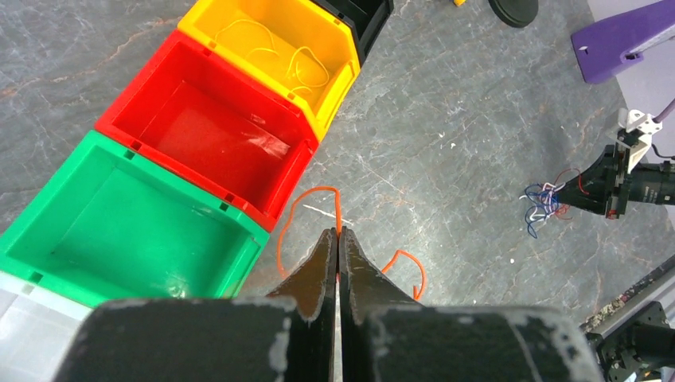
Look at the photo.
Tell me whether the red bin @ (202, 119) needs to go down or up in the image to reach the yellow bin @ (279, 37).
A) up B) down
-> A
Is the red bin @ (202, 119) too wide to fit between gripper fingers opened all the way to 60 mm?
A) No B) Yes
-> B
Which horizontal direction must the red bin @ (202, 119) itself travel to be centred in the picture?
A) left B) right
-> B
